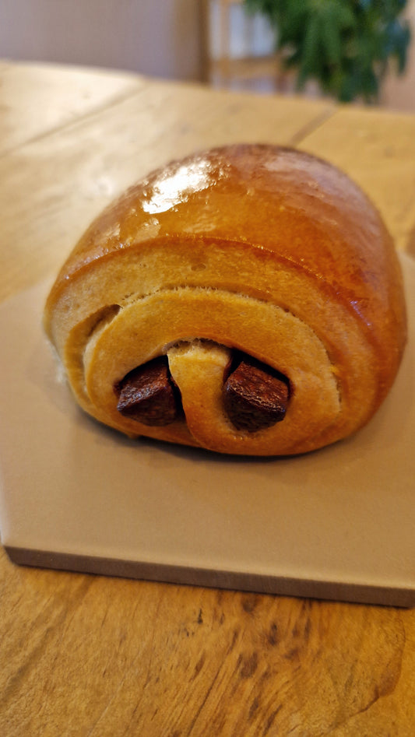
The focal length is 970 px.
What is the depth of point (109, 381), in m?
0.235
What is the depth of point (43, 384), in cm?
26.5
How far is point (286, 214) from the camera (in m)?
0.224
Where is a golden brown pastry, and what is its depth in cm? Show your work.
Position in the image: (234, 307)
Edges: (47, 325), (399, 285)
Size in pixels = √((399 − 47)² + (325 − 285)²) = 354 px
Real size ≈ 8.3 cm
Depth = focal length × real size ÷ size in pixels = 970 × 8.3 ÷ 354 = 22.7 cm
